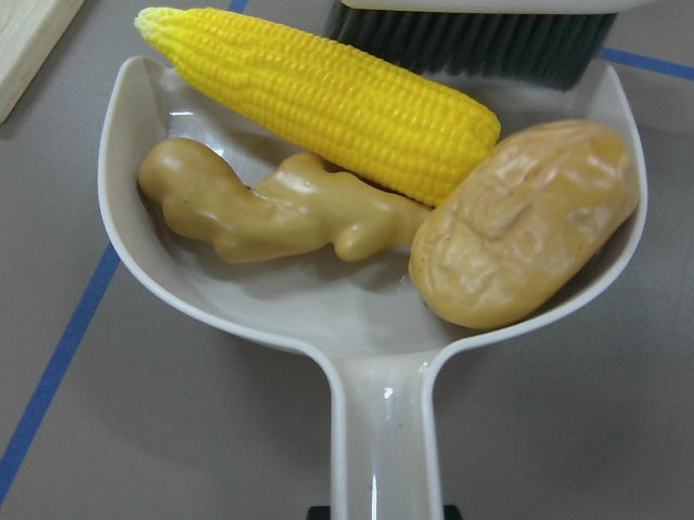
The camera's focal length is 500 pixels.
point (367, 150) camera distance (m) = 0.208
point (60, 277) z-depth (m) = 0.255
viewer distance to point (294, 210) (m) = 0.203
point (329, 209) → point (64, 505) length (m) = 0.173
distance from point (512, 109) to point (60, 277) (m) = 0.241
